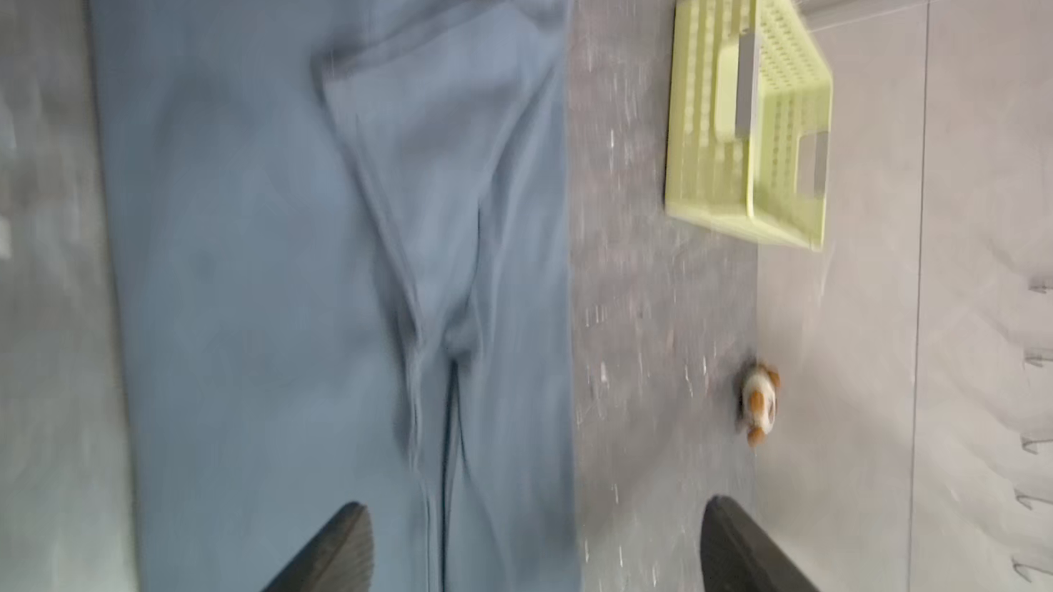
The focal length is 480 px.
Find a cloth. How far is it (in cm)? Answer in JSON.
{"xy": [332, 0], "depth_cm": 21.4}
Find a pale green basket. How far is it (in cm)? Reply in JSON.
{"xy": [746, 128], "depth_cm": 39.0}
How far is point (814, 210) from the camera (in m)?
0.605
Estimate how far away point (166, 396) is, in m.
0.174
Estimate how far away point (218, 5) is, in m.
0.182
